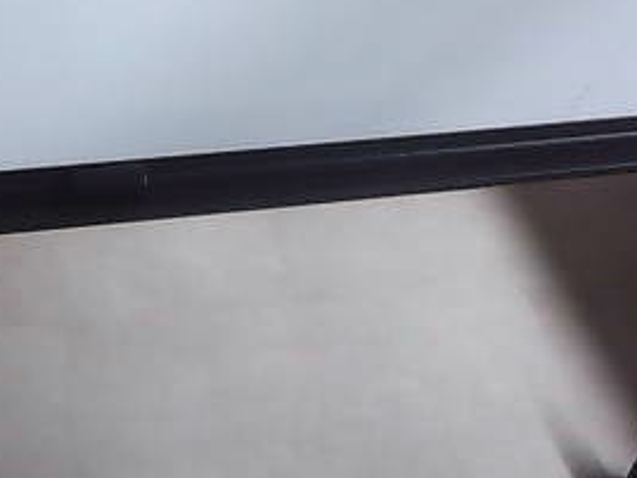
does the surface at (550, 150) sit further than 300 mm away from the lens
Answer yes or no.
yes

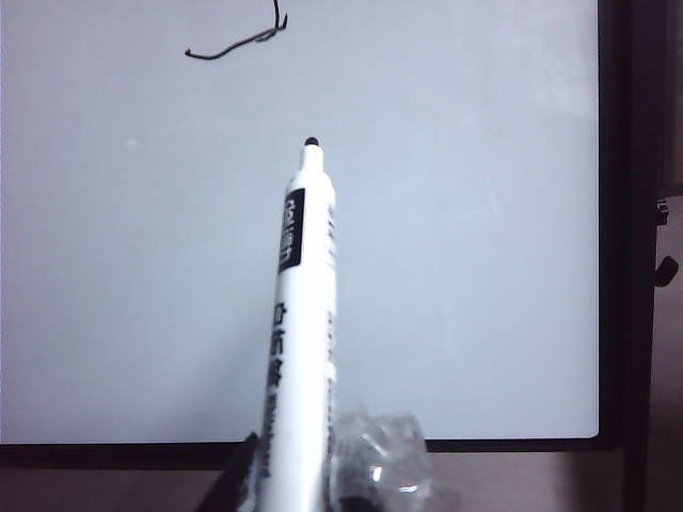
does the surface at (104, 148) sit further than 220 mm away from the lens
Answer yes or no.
yes

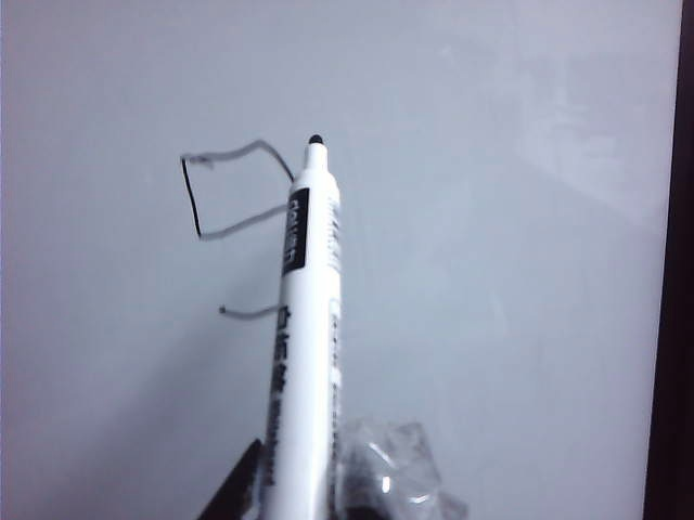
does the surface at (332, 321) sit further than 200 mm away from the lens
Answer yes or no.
no

